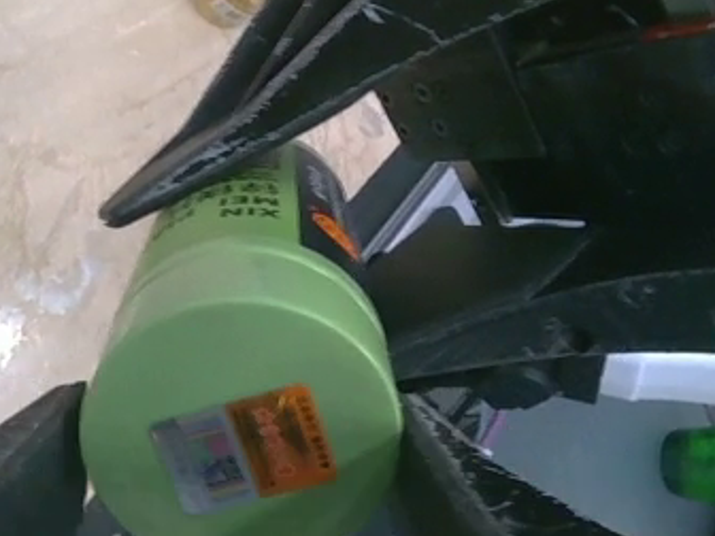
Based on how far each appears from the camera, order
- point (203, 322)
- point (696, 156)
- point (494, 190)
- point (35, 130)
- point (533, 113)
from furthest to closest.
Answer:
1. point (35, 130)
2. point (494, 190)
3. point (533, 113)
4. point (696, 156)
5. point (203, 322)

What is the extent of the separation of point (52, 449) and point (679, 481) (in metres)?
0.749

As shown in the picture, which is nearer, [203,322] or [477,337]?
[203,322]

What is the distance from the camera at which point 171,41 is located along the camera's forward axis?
42.4 centimetres

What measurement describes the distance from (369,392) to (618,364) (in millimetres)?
305

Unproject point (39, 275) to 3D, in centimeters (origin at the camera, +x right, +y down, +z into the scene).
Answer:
(-14.2, 0.3, 35.8)

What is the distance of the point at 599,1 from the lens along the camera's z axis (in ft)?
0.529

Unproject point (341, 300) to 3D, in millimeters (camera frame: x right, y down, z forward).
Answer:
(-3, 5, 131)

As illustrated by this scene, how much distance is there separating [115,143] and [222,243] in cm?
27.7

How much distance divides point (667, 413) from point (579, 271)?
66.5 cm

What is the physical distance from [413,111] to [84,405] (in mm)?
119

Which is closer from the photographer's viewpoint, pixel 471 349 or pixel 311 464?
pixel 311 464

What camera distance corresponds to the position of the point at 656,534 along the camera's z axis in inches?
29.35

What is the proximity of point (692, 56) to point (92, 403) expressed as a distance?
116mm

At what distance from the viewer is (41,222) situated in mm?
362

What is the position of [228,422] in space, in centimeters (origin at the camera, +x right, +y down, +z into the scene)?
(-1.9, 2.3, 12.4)

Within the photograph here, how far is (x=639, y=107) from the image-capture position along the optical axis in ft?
0.531

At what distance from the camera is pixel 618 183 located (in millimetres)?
177

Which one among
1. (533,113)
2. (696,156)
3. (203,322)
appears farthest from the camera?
(533,113)

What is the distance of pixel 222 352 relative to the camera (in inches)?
4.71

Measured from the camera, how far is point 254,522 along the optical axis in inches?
5.12

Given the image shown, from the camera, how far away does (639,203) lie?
6.95 inches
